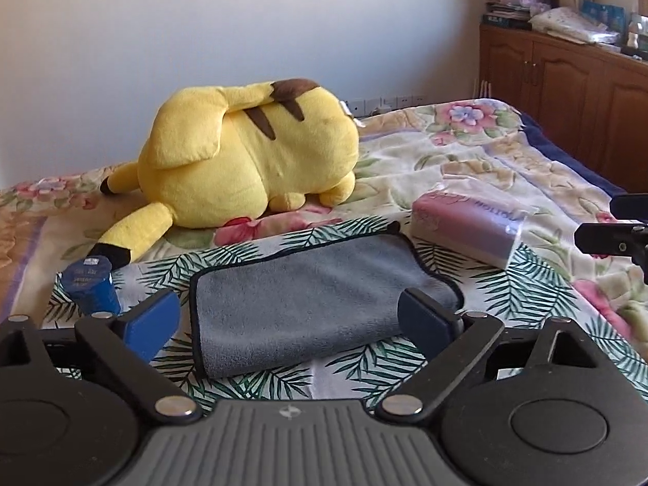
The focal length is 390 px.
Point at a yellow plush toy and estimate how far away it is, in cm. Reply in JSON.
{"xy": [223, 155], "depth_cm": 57.0}
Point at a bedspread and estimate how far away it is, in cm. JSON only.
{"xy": [43, 225], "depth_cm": 60.6}
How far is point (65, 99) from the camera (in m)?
1.349
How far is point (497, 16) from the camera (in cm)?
143.9
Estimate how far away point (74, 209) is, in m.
0.675
